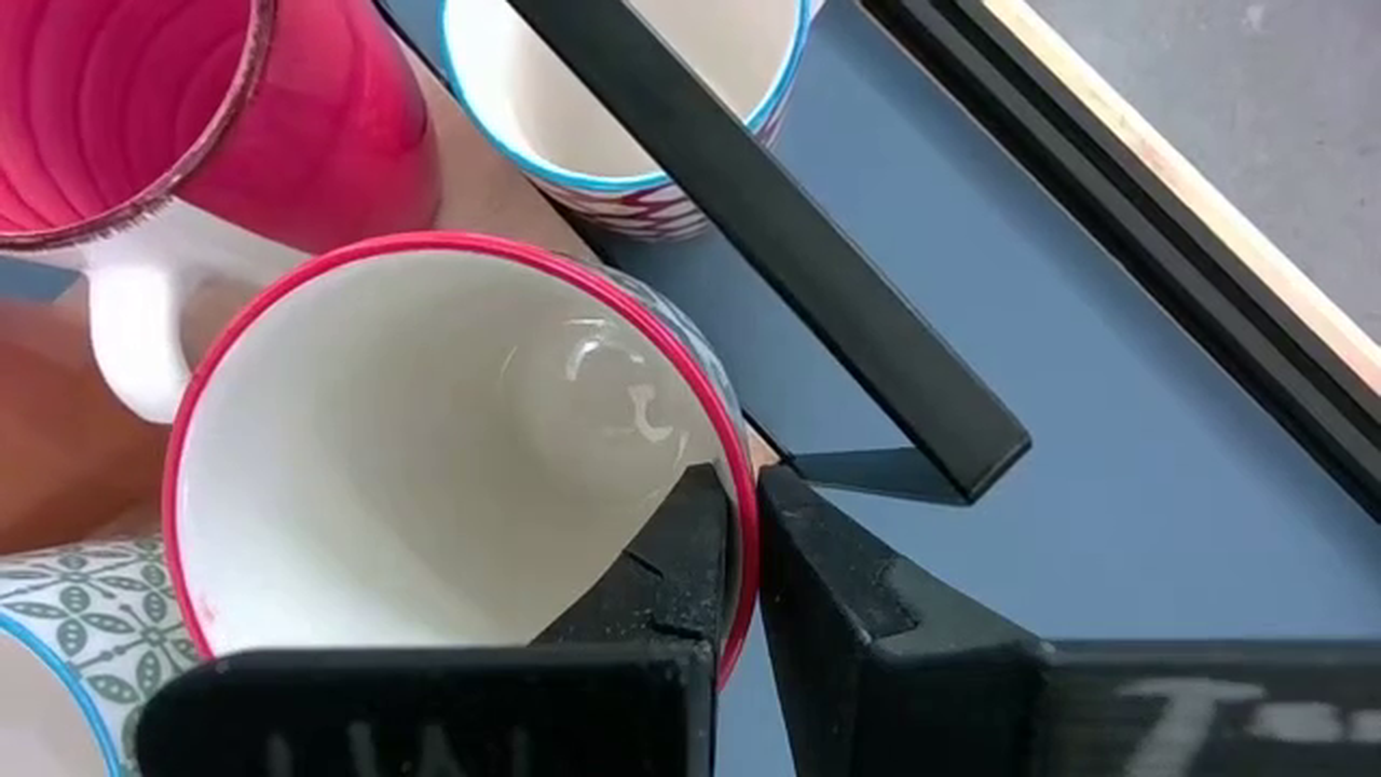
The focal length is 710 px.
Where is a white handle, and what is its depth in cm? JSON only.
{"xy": [137, 288], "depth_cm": 13.5}
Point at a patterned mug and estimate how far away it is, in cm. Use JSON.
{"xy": [458, 402], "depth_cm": 15.3}
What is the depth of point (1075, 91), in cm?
24.7
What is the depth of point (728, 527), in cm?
8.7
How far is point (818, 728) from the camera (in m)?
0.07
